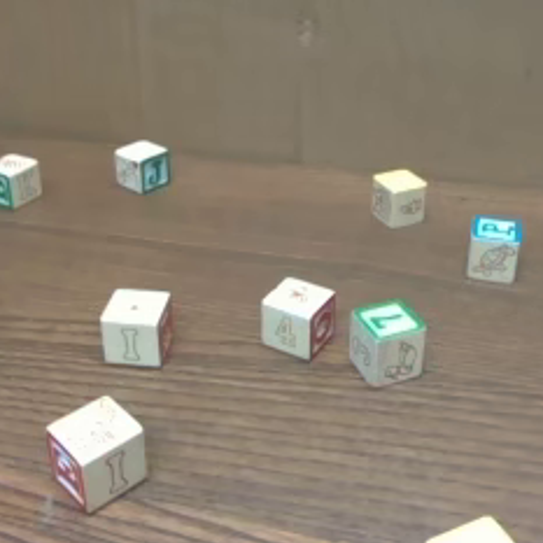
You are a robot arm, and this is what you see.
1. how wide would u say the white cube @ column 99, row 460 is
4.0 cm
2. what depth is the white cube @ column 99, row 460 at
30.8 cm
